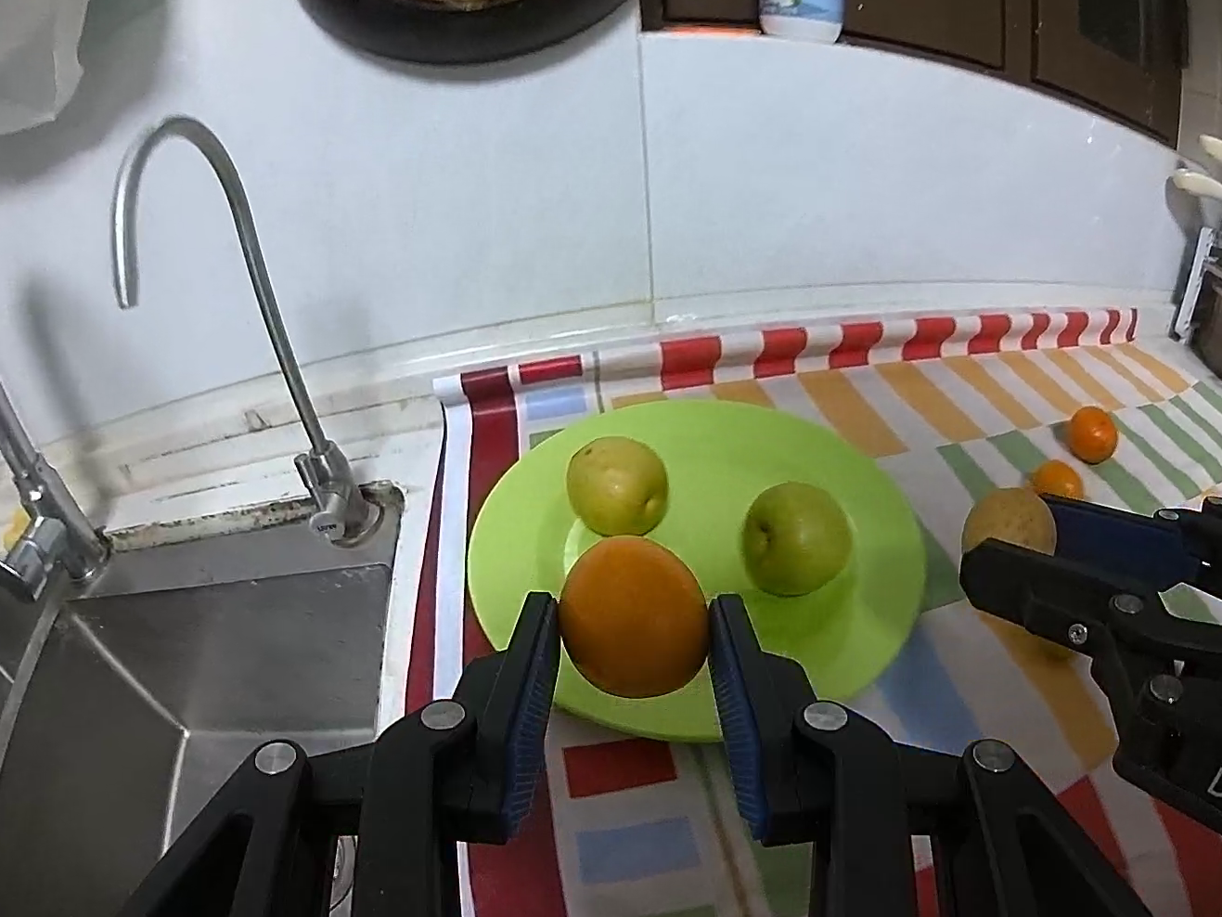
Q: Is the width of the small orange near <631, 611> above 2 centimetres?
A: yes
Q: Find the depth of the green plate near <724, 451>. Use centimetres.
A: 33.2
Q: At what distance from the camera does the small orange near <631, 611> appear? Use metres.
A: 0.109
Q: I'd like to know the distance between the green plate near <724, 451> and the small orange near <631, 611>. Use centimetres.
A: 23.2
